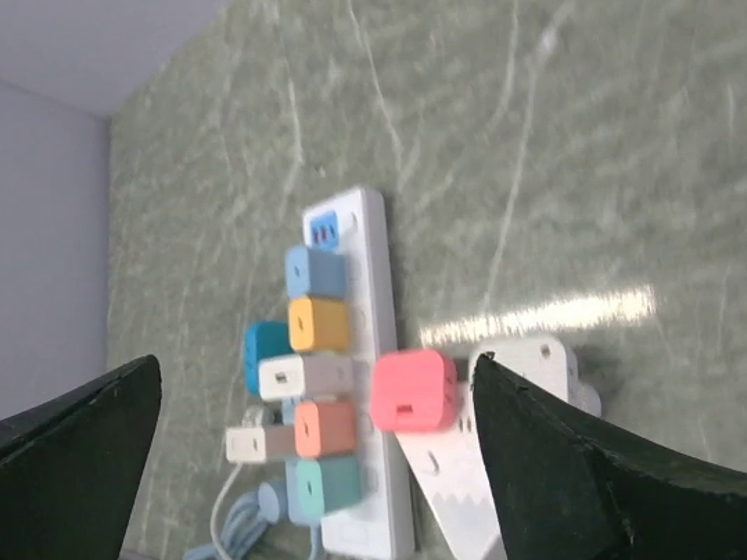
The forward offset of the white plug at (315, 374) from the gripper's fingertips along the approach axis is 0.144m.
